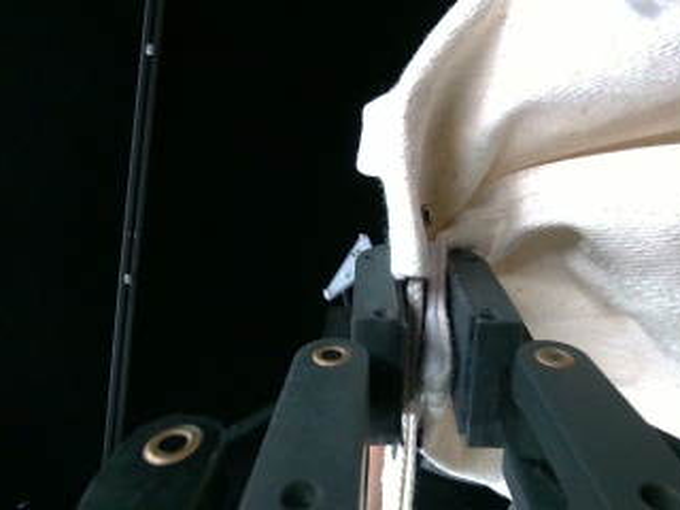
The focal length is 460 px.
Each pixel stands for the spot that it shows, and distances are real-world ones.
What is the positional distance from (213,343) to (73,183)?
0.505 meters

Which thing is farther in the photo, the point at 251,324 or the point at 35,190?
the point at 251,324

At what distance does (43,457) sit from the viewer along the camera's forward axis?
1142mm

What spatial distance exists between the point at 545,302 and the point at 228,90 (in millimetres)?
1192

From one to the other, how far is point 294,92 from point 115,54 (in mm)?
425

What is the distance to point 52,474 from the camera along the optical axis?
1154mm

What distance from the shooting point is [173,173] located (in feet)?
3.846

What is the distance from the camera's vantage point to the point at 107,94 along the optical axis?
111.0 centimetres

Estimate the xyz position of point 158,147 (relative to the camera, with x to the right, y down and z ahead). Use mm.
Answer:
(-437, -260, 1155)

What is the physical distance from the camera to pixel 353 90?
1320 millimetres

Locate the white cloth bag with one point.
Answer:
[651, 192]

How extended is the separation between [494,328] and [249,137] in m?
1.224

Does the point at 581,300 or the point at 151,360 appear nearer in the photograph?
the point at 581,300

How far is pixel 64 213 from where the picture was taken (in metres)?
1.099

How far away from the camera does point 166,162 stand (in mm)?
1165

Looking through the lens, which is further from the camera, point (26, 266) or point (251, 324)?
point (251, 324)

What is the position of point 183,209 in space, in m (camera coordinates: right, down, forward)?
(-0.387, -0.114, 1.188)

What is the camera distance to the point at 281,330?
131.7cm
